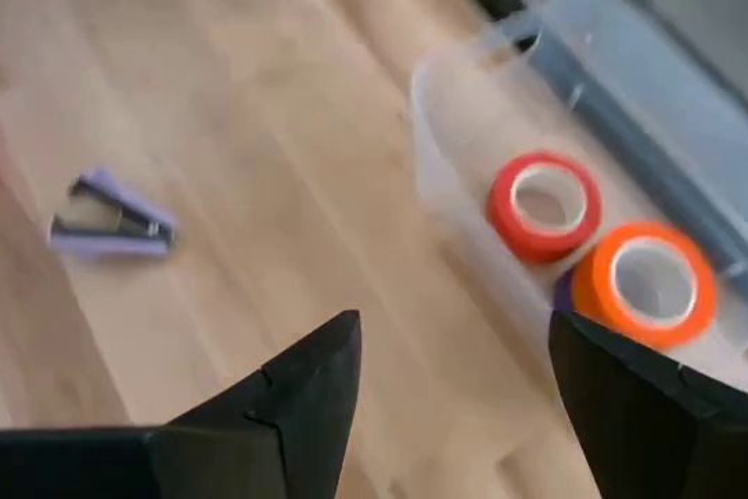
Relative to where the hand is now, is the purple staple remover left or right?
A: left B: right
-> A
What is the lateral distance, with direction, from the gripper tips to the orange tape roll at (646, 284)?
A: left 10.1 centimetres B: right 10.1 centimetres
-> B
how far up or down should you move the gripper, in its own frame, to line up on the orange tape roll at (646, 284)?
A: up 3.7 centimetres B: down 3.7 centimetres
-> B
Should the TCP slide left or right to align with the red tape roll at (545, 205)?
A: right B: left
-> A
